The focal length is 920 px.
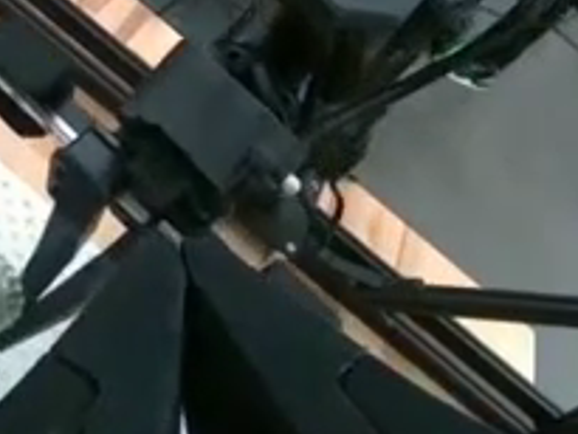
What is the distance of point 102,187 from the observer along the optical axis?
0.361 m

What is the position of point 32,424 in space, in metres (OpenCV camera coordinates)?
(-0.018, 0.014, 0.063)

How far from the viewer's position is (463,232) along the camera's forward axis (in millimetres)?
3100

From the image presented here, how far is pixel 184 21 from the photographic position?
8.309 feet

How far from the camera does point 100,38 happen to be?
2.849 feet

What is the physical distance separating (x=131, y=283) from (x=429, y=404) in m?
0.032

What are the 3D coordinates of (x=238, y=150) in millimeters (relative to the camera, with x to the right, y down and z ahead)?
(-21, -26, 365)

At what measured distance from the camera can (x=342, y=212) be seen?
0.962m

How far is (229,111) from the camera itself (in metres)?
0.362

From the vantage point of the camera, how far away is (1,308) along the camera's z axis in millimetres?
349

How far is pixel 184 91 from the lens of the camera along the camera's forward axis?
36.0cm

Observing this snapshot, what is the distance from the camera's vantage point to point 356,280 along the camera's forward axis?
2.876 ft

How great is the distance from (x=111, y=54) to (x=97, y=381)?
0.828 metres

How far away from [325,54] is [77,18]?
1.776ft

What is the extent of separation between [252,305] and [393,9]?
0.963 feet

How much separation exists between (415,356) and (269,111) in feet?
1.892

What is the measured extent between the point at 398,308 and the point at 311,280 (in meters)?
0.083

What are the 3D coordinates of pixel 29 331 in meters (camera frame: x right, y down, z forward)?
(-0.103, 0.046, 0.357)
